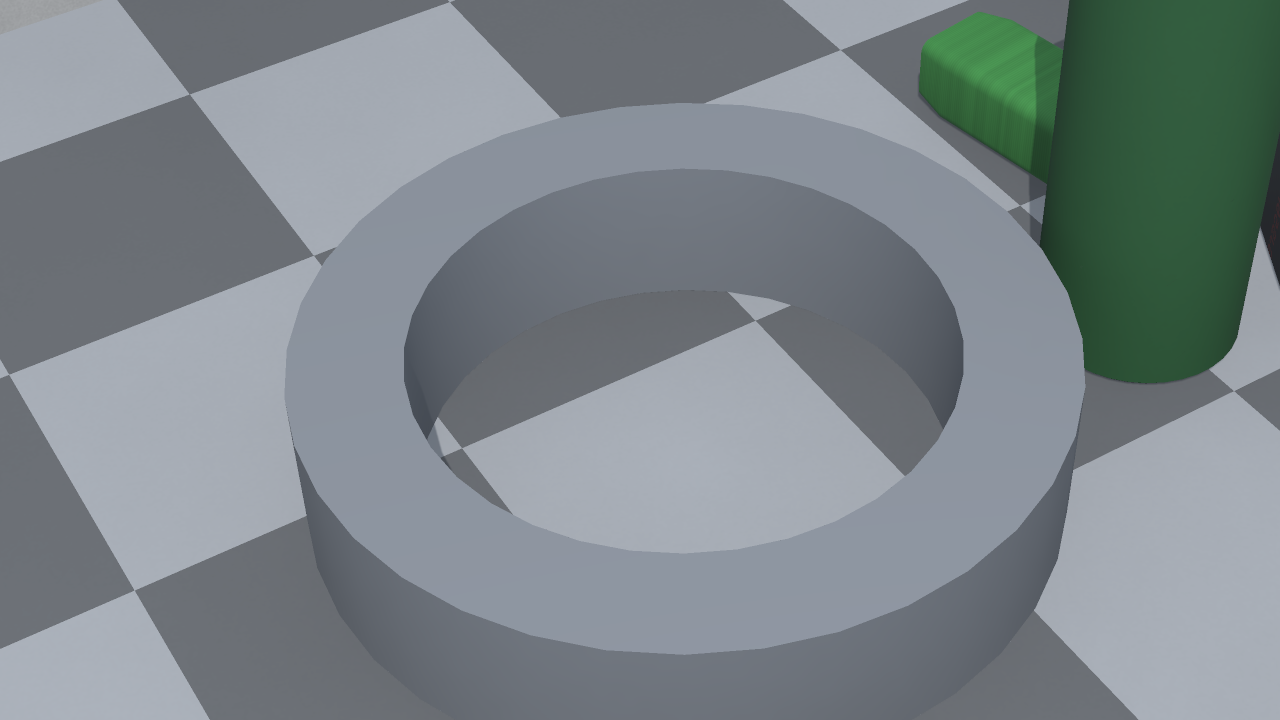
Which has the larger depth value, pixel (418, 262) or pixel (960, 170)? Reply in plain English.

It would be pixel (960, 170).

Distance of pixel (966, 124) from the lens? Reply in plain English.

Pixel (966, 124) sits about 37.8 centimeters away.

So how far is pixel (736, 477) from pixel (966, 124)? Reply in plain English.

Around 8.6 centimeters.

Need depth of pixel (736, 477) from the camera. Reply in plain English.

Close to 32.6 centimeters.

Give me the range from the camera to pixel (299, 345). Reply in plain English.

I'd estimate 31.3 centimeters.

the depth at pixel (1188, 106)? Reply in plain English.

The camera is 30.1 centimeters from pixel (1188, 106).

